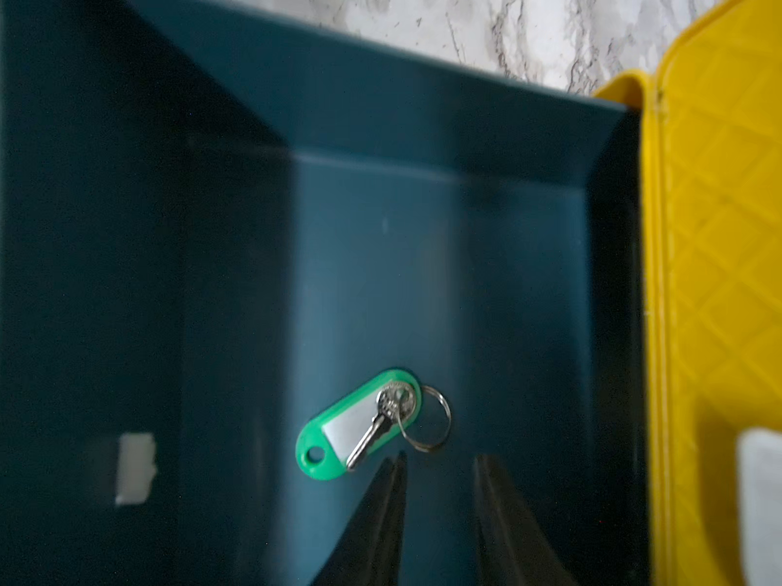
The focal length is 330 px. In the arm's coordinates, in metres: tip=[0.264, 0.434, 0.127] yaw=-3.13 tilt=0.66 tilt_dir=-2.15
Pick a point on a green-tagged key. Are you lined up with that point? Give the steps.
Green-tagged key: pixel (355, 426)
Spot straight below the gripper: (399, 439)
Offset right in the image ≈ -0.017 m
Offset up in the image ≈ 0.007 m
Image right, in the arm's axes = (cos(yaw), sin(yaw)) = (cos(-3.13), sin(-3.13)) = (-1.000, -0.012)
Image up, in the arm's axes = (-sin(yaw), cos(yaw)) = (0.012, -1.000)
Move = offset right * image right + offset up * image up = -0.017 * (-1.000, -0.012) + 0.007 * (0.012, -1.000) = (0.017, -0.007) m
Target = tip + move = (0.264, 0.434) + (0.017, -0.007) = (0.281, 0.427) m
Length of the move = sqrt(0.017^2 + (-0.007)^2) = 0.018 m
Lined up (within 0.02 m)? 0.018 < 0.02, so yes
